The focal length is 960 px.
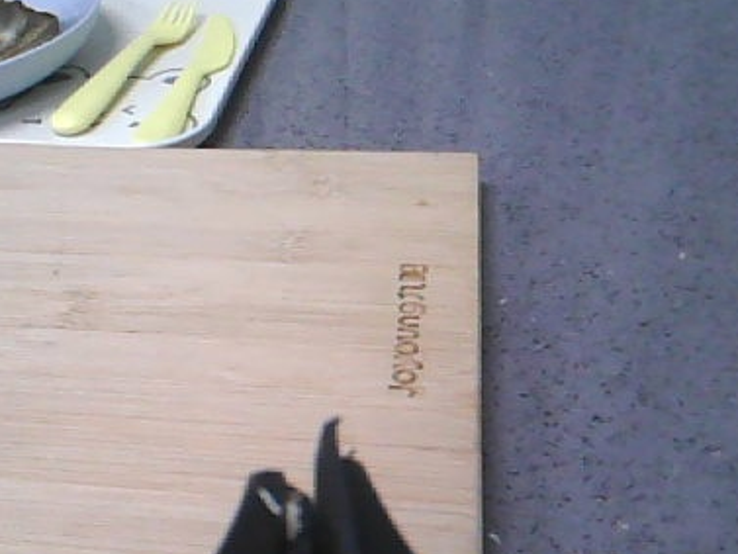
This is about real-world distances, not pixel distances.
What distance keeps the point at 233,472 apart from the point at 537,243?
0.17 meters

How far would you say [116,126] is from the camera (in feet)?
1.57

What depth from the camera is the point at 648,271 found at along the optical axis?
381 mm

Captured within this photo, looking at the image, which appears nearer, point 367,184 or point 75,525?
point 75,525

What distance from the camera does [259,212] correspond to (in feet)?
1.27

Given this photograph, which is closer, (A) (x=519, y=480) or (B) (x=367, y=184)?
(A) (x=519, y=480)

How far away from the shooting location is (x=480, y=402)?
30.0 cm

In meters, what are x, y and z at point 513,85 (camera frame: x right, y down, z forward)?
(0.075, -0.101, 0.515)

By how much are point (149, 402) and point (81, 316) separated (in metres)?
0.06

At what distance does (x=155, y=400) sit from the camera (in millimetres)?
300

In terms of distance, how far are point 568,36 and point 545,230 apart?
20.4 centimetres

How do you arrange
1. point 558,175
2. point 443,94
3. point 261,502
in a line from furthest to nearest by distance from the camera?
point 443,94
point 558,175
point 261,502

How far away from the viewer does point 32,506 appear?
0.27 m

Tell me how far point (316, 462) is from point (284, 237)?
130 mm

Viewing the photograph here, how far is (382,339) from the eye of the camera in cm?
32.3

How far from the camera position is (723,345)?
1.135 ft

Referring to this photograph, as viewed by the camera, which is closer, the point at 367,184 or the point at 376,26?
the point at 367,184

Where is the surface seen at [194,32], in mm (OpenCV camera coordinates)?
(-104, -147, 572)

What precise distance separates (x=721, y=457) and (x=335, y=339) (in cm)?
12.4

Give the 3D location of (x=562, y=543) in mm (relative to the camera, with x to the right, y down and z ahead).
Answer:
(54, 75, 278)

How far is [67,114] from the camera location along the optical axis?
1.559 ft

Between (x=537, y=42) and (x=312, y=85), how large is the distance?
0.14 metres

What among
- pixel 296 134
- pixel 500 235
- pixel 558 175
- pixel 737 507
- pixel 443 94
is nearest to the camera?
pixel 737 507
